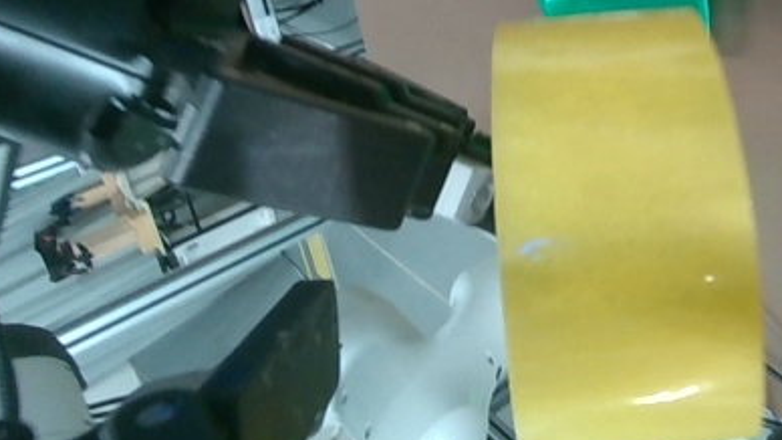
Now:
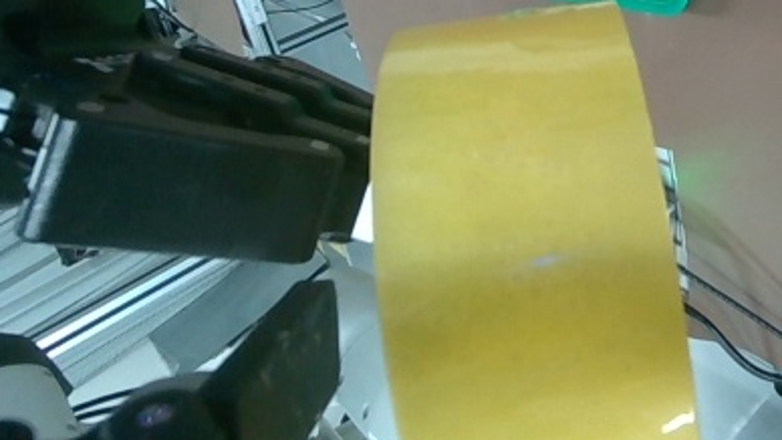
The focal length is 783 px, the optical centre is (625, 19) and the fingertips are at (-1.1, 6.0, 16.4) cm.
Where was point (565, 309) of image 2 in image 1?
[655, 259]
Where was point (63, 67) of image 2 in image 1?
[189, 42]
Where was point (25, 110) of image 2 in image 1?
[160, 76]
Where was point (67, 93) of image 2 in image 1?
[199, 63]
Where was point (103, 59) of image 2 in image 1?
[216, 40]
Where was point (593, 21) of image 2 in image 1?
[675, 23]
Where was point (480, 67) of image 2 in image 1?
[581, 55]
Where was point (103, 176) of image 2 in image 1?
[240, 132]
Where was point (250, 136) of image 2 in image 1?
[358, 111]
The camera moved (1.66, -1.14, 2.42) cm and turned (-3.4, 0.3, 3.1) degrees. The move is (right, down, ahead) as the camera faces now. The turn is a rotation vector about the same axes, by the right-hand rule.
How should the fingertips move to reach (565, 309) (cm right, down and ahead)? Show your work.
Same point in image 1: (655, 259)
Lens distortion: small
Corrected for the turn = (655, 259) rotated by (3.4, -0.3, -3.1) degrees = (662, 207)
Shift in y = 207 - 309 = -102 px
Pixels from centre = 207 - 19 = 188 px
Depth = (focal length · move down - pixels from centre · move ahead) / shift = (783 · (-1.14) - 188 · 2.42) / (-102) = (-892.62 - 454.96) / (-102) = -1347.58 / (-102) = 13.2 cm
Right of the camera = (x - centre x) · depth / focal length = (565 - 625) · 13.2 / 783 = -1.0 cm
Down from the camera = (y - centre y) · depth / focal length = (309 - 19) · 13.2 / 783 = 4.9 cm
Offset = (right, down, depth) - fingertips = (-1.0, 4.9, 13.2) - (-1.1, 6.0, 16.4) = (0.1, -1.1, -3.2) cm
Would closing now pinch that exact spot? maybe
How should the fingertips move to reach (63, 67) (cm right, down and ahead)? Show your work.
Same point in image 1: (189, 42)
Lens distortion: small
Corrected for the turn = (189, 42) rotated by (3.4, -0.3, -3.1) degrees = (185, 19)
Shift in x = 185 - 63 = 122 px
Pixels from centre = 185 - 625 = -440 px
Depth = (focal length · move right - pixels from centre · move ahead) / shift = (783 · 1.66 - (-440) · 2.42) / 122 = (1299.78 - (-1064.8)) / 122 = 2364.58 / 122 = 19.4 cm
Right of the camera ≈ -14.2 cm
Down from the camera ≈ 1.2 cm
Offset = (right, down, depth) - fingertips = (-14.2, 1.2, 19.4) - (-1.1, 6.0, 16.4) = (-13.1, -4.8, 3.0) cm
Would closing now pinch that exact spot? no
